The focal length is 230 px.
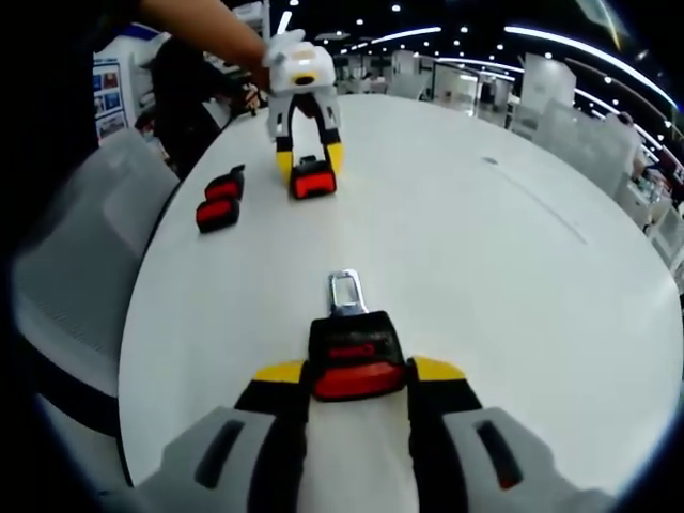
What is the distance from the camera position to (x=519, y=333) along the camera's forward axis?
5.12 inches

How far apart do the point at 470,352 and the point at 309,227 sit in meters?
0.180

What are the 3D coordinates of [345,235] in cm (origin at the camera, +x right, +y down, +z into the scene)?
(-0.4, -2.5, 20.9)

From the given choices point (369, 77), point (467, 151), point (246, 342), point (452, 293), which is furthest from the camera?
point (369, 77)

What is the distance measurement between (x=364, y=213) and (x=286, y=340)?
15.1 centimetres

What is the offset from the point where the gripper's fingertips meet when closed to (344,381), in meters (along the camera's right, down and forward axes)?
(-0.007, -0.006, -0.030)

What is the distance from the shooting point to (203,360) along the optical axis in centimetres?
12.4

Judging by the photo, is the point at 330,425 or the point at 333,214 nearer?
the point at 330,425

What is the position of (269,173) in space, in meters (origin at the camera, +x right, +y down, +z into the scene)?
(-0.128, -0.141, 0.325)

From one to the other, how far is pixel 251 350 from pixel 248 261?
8.7 cm

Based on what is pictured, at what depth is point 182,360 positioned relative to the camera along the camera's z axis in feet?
0.399

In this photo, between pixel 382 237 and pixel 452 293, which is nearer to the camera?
pixel 452 293

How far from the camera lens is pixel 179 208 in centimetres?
27.9

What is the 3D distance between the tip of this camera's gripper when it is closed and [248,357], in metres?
0.071

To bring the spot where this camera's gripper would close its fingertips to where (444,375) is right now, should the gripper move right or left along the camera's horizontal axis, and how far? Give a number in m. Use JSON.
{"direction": "right", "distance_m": 0.036}

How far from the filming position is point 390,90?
1.339m

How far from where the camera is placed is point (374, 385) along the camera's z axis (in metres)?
0.096

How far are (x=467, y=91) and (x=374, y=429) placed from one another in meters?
6.554

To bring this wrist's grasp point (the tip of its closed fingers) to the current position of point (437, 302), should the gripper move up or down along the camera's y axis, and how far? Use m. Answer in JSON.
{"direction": "up", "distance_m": 0.032}

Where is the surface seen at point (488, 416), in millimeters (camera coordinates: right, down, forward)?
(45, 50, 50)

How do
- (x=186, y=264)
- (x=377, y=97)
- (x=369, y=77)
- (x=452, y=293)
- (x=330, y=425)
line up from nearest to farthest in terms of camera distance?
(x=330, y=425), (x=452, y=293), (x=186, y=264), (x=377, y=97), (x=369, y=77)

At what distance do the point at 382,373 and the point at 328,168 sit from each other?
0.745ft

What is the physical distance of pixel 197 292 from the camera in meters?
0.166

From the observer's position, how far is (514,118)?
1729 mm

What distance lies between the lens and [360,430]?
99 millimetres

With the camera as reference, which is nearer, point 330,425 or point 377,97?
point 330,425

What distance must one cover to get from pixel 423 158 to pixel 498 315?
1.001ft
